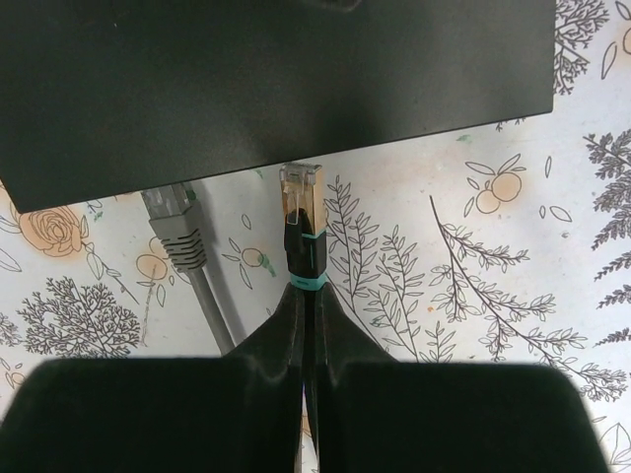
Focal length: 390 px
Guess how far the spot at pixel 245,199 is from the lens. Give it in centimeters. Answer in a sentence.
Answer:
I'd estimate 14.0 centimetres.
What is the depth value of the spot at pixel 193,282 (centimeters)? Tell me briefly.
Answer:
Close to 14.4 centimetres.
Is it the case that the spot at pixel 272,242 is closer to the camera than the spot at pixel 93,77? Write 1 for yes and 0 for no.
Answer:
0
When you look at this picture and think about how far things are from the camera, which would you say is nearer, the spot at pixel 315,284 or the spot at pixel 228,266? Answer in a sentence.
Answer:
The spot at pixel 315,284 is the nearer one.
How far off is the spot at pixel 318,63 from whoever took this picture (centimeters)? Tell me briefly.
Answer:
Looks like 9.7 centimetres.
